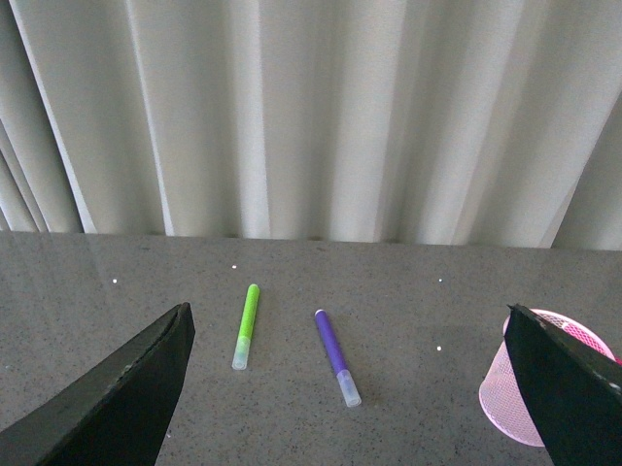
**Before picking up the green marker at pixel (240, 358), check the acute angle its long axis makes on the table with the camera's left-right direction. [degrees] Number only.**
89

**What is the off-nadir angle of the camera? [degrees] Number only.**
58

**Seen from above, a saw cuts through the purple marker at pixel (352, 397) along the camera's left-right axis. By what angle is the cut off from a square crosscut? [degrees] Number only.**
17

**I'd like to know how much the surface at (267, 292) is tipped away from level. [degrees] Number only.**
0

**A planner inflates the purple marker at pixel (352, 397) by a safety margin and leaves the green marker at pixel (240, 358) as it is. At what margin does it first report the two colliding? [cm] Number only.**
7.6

